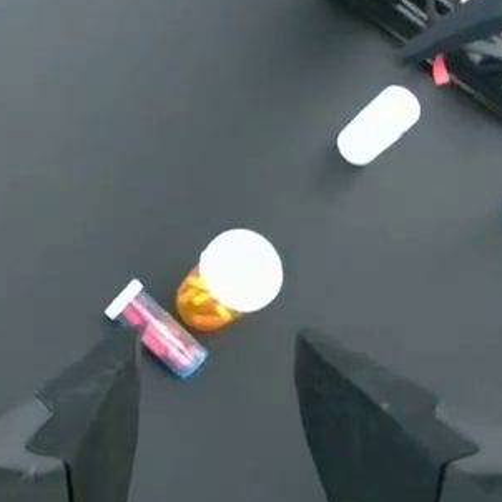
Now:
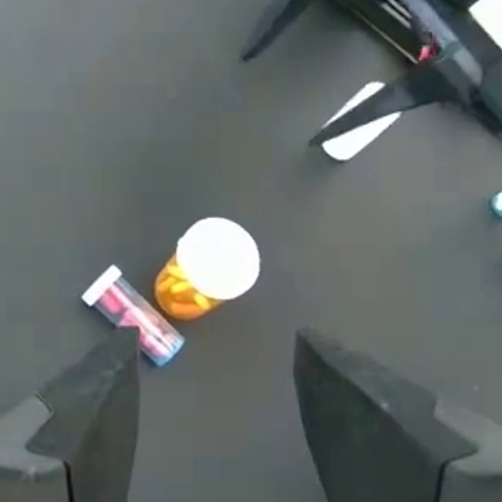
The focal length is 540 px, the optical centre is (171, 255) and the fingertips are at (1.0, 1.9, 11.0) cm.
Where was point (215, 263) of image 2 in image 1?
[238, 274]
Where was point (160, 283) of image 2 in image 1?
[181, 295]
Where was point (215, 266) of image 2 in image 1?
[238, 277]
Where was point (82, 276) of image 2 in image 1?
[103, 291]
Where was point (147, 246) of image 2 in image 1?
[167, 260]
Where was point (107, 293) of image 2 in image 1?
[129, 307]
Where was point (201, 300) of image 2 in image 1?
[223, 310]
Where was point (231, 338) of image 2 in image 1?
[254, 349]
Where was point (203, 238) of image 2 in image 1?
[226, 249]
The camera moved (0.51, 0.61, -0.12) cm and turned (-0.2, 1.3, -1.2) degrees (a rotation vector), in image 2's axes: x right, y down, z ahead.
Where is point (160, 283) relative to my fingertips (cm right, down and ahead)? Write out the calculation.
Same point in image 1: (181, 295)
Lens distortion: small
With the camera's turn undone = (181, 295) rotated by (0.2, -1.3, 1.2) degrees = (168, 293)
Shift in y = 293 - 283 = 10 px
Pixels from centre = 293 - 255 = 38 px
Depth = (focal length * move down - pixels from centre * move ahead) / shift = (540 * 0.61 - 38 * (-0.12)) / 10 = (329.4 - (-4.56)) / 10 = 333.96 / 10 = 33.4 cm
Right of the camera = (x - centre x) * depth / focal length = (160 - 171) * 33.4 / 540 = -0.7 cm
Down from the camera = (y - centre y) * depth / focal length = (283 - 255) * 33.4 / 540 = 1.7 cm
Offset = (right, down, depth) - fingertips = (-0.7, 1.7, 33.4) - (1.0, 1.9, 11.0) = (-1.7, -0.2, 22.4) cm
Would closing now pinch that exact spot? no
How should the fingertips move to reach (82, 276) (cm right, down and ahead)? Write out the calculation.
Same point in image 1: (103, 291)
Lens distortion: small, but the parallax is too slight for a reliable depth
Depth ≈ 33.4 cm
Right of the camera = (x - centre x) * depth / focal length = (82 - 171) * 33.4 / 540 = -5.5 cm
Down from the camera = (y - centre y) * depth / focal length = (276 - 255) * 33.4 / 540 = 1.3 cm
Offset = (right, down, depth) - fingertips = (-5.5, 1.3, 33.4) - (1.0, 1.9, 11.0) = (-6.5, -0.6, 22.4) cm
Would closing now pinch that exact spot? no
